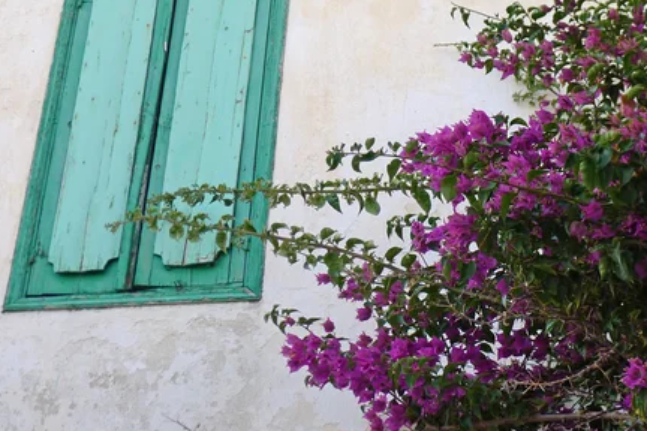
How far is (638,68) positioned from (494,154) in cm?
41

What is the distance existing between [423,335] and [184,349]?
3.35ft

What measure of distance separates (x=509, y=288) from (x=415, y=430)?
41cm

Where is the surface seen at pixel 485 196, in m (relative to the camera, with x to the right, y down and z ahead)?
(0.32, -0.04, 2.67)

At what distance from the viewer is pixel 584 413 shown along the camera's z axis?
117 inches

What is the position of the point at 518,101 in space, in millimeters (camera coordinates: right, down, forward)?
(592, -347, 4132)

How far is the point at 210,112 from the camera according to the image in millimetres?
4384

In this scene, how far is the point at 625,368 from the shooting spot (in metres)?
2.89

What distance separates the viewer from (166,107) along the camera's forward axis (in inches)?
176

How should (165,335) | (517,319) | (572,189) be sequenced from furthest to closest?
(165,335) → (517,319) → (572,189)

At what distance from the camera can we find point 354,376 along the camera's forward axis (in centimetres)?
311

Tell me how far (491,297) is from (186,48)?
6.24ft

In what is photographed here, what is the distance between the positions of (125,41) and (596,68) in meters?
2.09

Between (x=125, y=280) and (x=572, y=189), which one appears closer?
(x=572, y=189)

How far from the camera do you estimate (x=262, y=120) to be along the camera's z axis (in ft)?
14.2

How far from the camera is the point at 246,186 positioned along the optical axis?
10.7 ft

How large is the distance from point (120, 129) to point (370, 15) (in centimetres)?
90

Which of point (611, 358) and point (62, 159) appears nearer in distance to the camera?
point (611, 358)

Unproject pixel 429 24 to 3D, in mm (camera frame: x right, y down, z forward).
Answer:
(342, -619, 4423)

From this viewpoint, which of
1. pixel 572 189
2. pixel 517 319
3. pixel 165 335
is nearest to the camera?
pixel 572 189

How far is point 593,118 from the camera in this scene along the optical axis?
3036mm

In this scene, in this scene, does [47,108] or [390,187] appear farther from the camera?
[47,108]

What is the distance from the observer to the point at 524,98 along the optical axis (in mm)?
4104
